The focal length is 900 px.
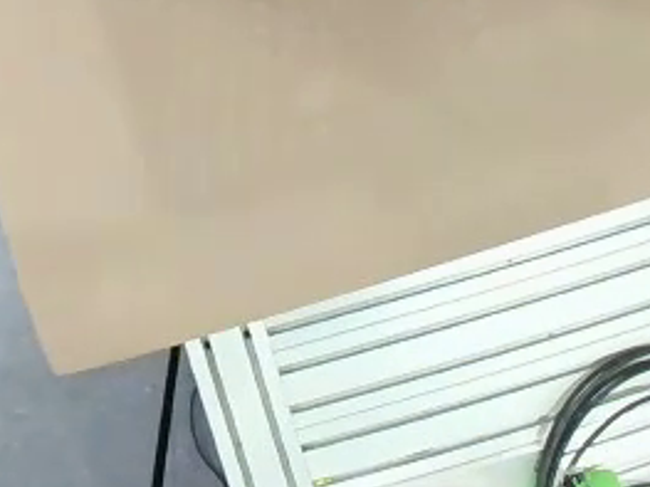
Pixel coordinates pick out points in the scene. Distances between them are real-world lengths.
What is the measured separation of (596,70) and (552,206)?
80mm

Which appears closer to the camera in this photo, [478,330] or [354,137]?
[354,137]

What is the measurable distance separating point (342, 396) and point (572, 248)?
0.20 m

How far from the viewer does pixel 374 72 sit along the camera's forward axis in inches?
18.67

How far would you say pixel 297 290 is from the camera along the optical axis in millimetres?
485

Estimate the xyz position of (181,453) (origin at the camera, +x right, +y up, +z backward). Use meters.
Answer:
(-0.227, -0.336, -1.387)

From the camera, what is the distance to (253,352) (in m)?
0.63

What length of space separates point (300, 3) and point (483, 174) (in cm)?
13.5

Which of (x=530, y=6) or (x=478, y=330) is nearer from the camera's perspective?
(x=530, y=6)

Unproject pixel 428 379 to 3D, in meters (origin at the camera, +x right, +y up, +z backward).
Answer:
(0.075, -0.098, -0.634)

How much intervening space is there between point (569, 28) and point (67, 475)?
1205 mm

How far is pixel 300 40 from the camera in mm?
472

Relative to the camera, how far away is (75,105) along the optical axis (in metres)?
0.47

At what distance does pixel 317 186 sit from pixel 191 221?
7.1 centimetres

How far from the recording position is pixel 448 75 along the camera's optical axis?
1.557ft

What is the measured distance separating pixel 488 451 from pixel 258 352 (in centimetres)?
18.4

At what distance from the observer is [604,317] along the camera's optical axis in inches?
24.86

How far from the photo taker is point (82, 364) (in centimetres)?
48.9

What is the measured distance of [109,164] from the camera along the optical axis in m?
0.48

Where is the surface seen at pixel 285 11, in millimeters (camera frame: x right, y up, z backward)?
(-21, 125, -471)
